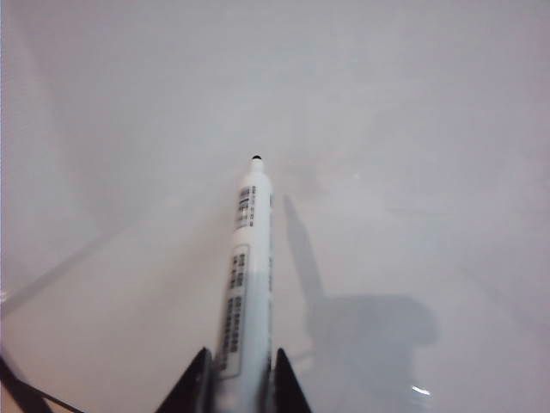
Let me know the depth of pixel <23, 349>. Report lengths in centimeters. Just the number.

64.5

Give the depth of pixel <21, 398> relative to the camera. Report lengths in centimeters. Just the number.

77.0

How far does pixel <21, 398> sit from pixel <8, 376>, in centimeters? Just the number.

6.9

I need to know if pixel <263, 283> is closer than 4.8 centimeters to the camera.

No.

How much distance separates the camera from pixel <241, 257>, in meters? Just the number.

0.122

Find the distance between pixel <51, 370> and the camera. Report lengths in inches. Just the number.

24.5

